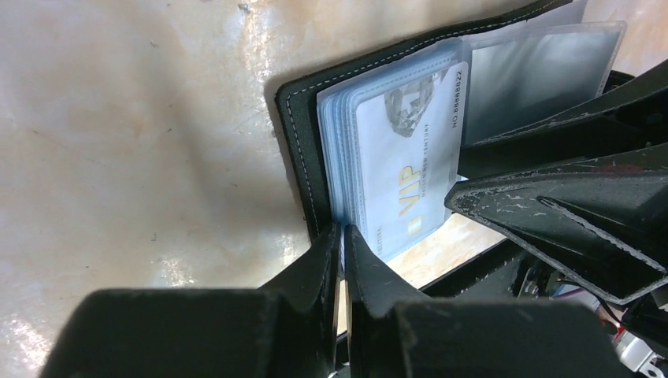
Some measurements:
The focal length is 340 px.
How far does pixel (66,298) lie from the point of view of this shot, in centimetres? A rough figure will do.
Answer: 10 cm
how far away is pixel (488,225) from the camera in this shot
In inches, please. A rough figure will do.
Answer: 6 in
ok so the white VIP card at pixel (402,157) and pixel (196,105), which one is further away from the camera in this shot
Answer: the white VIP card at pixel (402,157)
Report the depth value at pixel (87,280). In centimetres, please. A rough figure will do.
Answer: 11 cm
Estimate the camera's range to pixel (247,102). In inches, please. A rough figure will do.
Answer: 4 in
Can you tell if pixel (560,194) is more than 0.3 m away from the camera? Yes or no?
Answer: no
